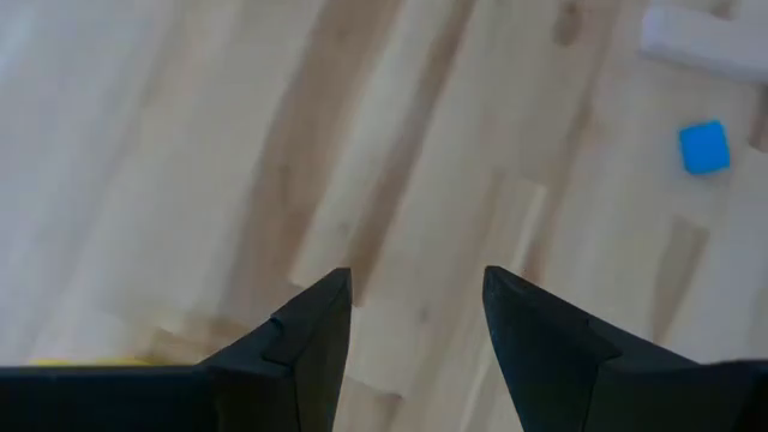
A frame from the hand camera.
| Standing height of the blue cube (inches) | 0.8 |
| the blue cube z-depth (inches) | 10.2 |
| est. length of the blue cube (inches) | 1.3 |
